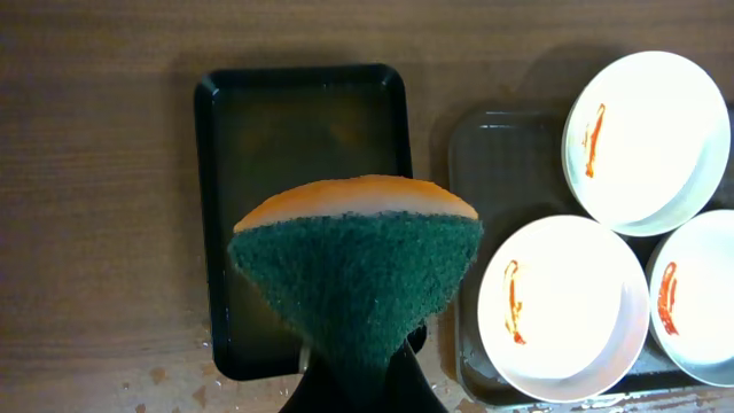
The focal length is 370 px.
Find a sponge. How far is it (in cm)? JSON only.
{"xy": [357, 270], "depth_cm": 6.9}
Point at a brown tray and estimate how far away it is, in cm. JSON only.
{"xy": [504, 149], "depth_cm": 39.5}
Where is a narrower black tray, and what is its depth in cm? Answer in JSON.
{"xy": [305, 126], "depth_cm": 37.1}
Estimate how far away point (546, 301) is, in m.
0.39
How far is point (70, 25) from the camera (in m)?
0.35
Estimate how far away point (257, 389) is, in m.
0.36
